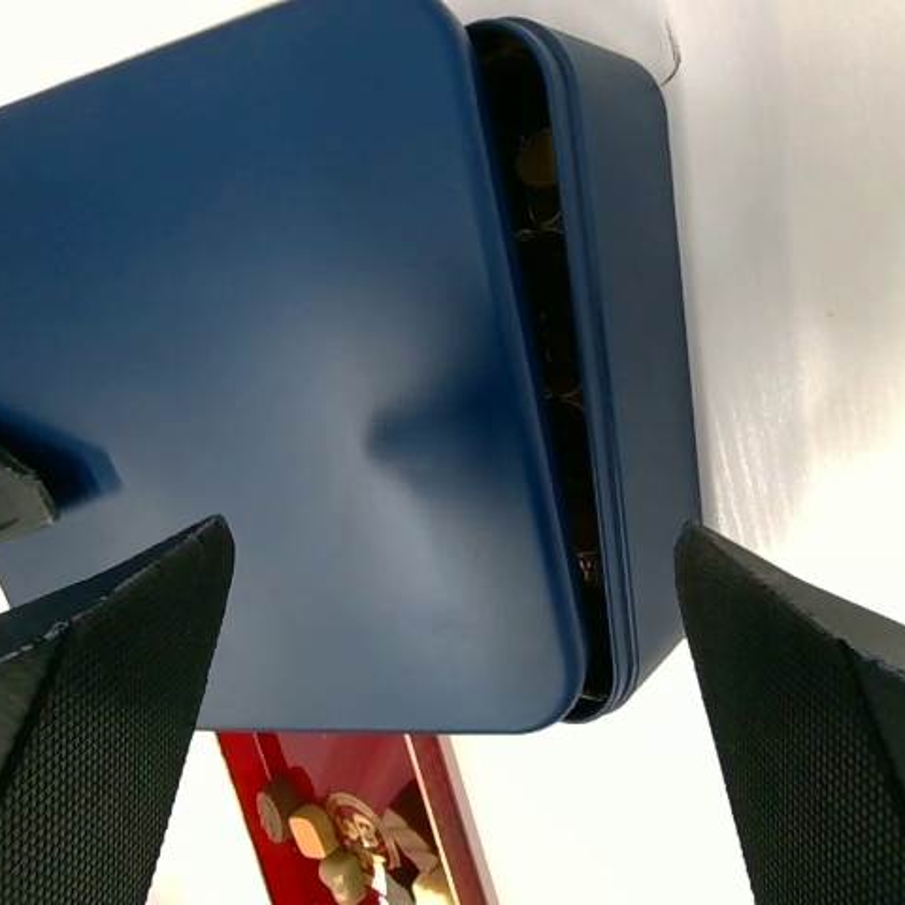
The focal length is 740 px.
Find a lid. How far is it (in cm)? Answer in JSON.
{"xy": [204, 274], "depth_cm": 17.1}
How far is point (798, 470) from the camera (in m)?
0.21
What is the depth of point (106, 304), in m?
0.18
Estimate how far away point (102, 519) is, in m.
0.21
